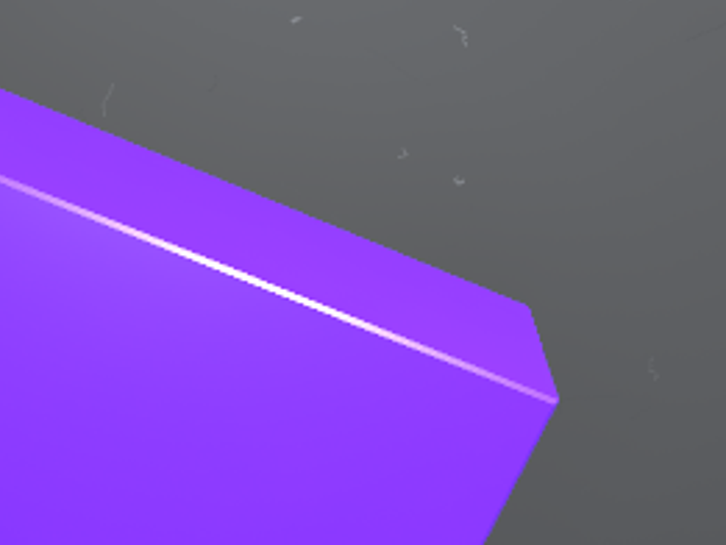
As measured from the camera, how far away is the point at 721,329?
29.6cm

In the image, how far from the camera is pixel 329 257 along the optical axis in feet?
0.882

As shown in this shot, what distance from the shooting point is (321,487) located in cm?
25.4

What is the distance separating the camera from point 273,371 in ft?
0.812

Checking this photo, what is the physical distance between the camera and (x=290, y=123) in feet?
0.924

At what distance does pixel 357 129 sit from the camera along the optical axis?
0.925ft

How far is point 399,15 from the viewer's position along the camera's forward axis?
27.5 cm

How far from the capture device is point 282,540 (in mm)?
258
